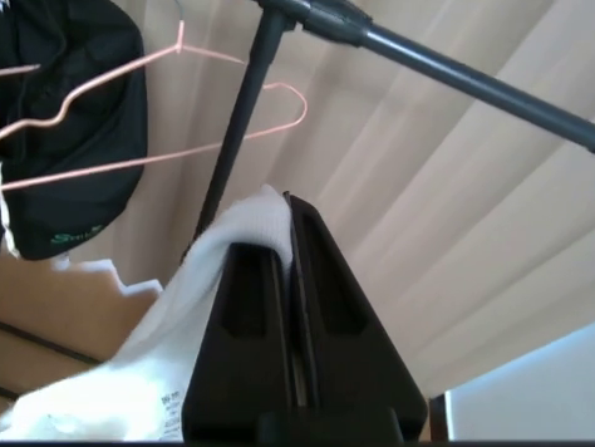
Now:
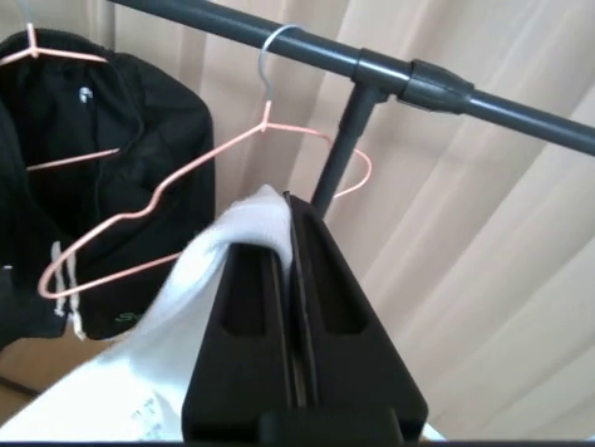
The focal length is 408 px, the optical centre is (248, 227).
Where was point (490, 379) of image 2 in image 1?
[415, 316]
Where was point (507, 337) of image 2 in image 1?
[432, 278]
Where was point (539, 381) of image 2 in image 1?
[456, 318]
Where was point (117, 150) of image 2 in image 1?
[39, 65]
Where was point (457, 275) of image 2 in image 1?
[391, 218]
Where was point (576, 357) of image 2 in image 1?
[489, 297]
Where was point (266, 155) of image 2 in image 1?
[213, 87]
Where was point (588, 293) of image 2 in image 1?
[503, 240]
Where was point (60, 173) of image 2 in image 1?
out of view
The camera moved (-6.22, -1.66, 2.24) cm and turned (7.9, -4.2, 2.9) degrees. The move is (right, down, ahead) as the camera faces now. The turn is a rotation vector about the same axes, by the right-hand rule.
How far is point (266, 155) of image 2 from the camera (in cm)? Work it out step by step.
Match in image 1: (213, 87)
Lens distortion: small
Corrected for the turn = (213, 87) rotated by (-7.9, 4.2, -2.9) degrees = (238, 149)
Shift in x = 238 - 266 = -28 px
Pixels from centre = 238 - 248 = -10 px
Depth = (focal length · move right - pixels from centre · move ahead) / shift = (408 · (-6.22) - (-10) · 2.24) / (-28) = (-2537.76 - (-22.4)) / (-28) = -2515.36 / (-28) = 89.8 cm
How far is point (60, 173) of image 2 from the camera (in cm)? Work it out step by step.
Match in image 1: out of view, so can't triangulate
Depth by eye ≈ 54.4 cm
